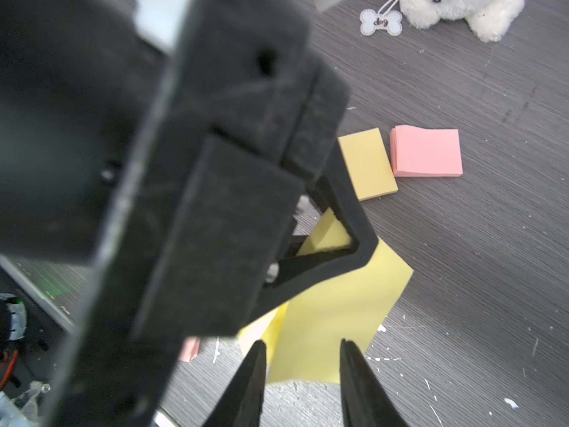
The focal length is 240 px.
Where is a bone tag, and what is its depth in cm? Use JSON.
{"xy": [381, 22], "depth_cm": 31.4}
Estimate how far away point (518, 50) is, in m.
0.30
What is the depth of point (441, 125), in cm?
28.6
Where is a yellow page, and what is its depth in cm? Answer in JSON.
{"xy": [333, 317], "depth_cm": 12.6}
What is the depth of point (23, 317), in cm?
25.8
